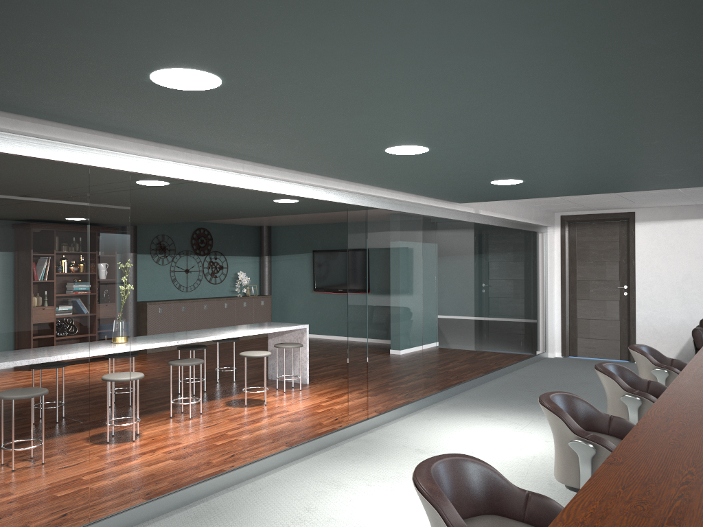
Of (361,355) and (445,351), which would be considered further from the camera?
(445,351)

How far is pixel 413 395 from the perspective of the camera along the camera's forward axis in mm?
5770

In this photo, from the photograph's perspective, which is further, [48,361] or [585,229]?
[585,229]

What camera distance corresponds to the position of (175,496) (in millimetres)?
3440

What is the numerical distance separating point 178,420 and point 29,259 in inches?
119

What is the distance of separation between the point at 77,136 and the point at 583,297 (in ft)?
25.9

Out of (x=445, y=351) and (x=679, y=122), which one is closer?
(x=679, y=122)

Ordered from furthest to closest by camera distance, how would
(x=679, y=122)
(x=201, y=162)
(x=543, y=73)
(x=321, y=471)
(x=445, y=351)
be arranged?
(x=445, y=351), (x=321, y=471), (x=201, y=162), (x=679, y=122), (x=543, y=73)

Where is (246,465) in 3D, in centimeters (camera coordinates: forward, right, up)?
(392, -67, -130)

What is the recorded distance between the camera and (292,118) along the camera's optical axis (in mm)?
2720

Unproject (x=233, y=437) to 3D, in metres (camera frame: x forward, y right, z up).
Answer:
(4.91, -0.95, -1.40)

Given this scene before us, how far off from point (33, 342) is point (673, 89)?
2.92m

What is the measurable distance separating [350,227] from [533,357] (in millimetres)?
4765

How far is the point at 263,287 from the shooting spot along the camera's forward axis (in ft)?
40.5

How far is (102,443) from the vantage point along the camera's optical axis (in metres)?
3.10

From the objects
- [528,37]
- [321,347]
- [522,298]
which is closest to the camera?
[528,37]

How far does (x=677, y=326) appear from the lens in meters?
8.32

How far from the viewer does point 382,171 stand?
13.8 feet

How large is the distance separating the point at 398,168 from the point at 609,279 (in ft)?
19.5

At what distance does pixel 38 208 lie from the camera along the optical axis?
283 centimetres

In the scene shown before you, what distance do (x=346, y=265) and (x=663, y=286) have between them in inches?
209

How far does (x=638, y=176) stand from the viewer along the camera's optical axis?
4.52m

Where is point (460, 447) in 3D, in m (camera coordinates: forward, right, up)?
(4.60, 0.82, -1.39)
